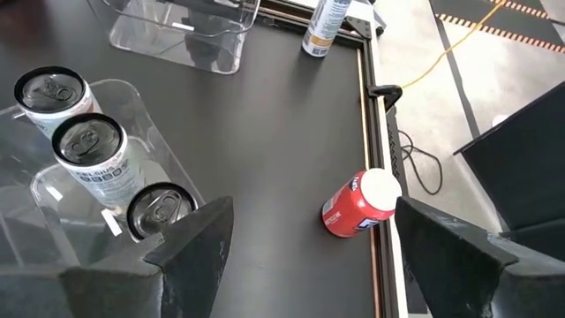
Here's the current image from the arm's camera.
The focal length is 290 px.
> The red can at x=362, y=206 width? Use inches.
2.4 in.
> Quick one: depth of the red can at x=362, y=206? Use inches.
13.3 in.
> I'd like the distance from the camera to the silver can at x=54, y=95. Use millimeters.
257 mm.
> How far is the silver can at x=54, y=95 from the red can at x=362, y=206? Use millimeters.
333 mm.
